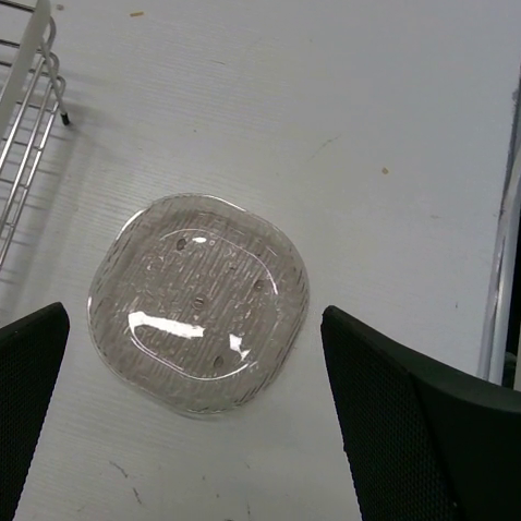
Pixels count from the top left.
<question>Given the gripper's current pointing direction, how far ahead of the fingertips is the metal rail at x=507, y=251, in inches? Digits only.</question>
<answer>5.4</answer>
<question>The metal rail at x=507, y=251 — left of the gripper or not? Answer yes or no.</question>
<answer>no</answer>
